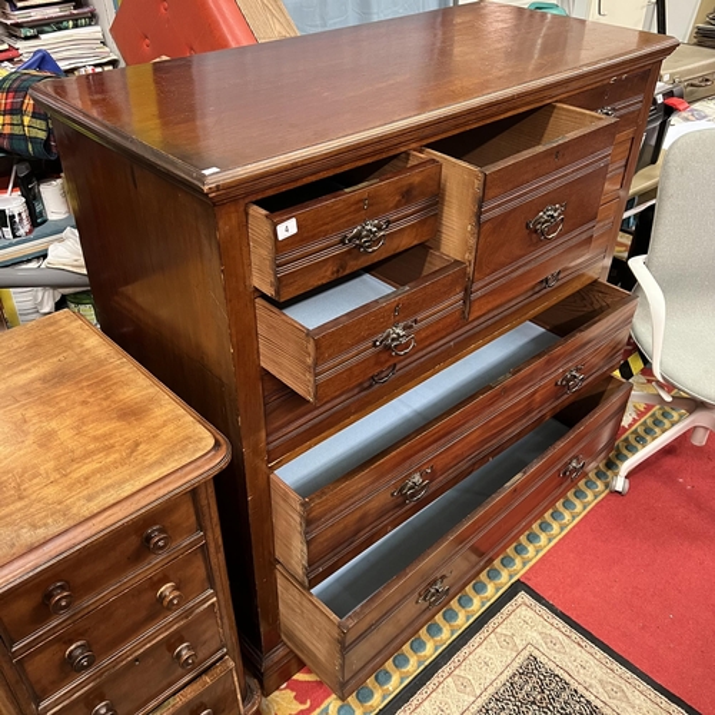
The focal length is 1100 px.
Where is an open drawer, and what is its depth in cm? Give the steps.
Location: (439, 432)
Edge pixels: (276, 546), (631, 298)
Size in the image = sqrt((631 - 276)^2 + (546 - 298)^2) = 433 px
Actual size: about 104.3 cm
Depth = focal length * actual size / size in the image = 1100 * 104.3 / 433 = 265.0 cm
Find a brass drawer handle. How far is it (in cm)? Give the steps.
Location: (368, 235)
Edge pixels: (346, 245), (389, 223)
Size in the image = sqrt((389 - 346)^2 + (245 - 223)^2) = 48 px
Actual size: about 9.3 cm
Depth = focal length * actual size / size in the image = 1100 * 9.3 / 48 = 213.1 cm
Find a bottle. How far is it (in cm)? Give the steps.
Location: (30, 193)
Edge pixels: (20, 162), (40, 225)
Size in the image = sqrt((40 - 20)^2 + (225 - 162)^2) = 66 px
Actual size: about 19.0 cm
Depth = focal length * actual size / size in the image = 1100 * 19.0 / 66 = 316.7 cm
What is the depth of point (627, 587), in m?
3.00
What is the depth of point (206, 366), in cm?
223.2
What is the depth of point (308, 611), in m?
2.44
